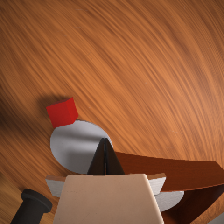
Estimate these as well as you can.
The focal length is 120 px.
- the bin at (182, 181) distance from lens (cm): 13.1
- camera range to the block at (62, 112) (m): 0.129
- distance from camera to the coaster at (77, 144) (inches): 6.6
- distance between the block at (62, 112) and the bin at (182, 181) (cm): 17.7
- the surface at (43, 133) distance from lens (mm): 167
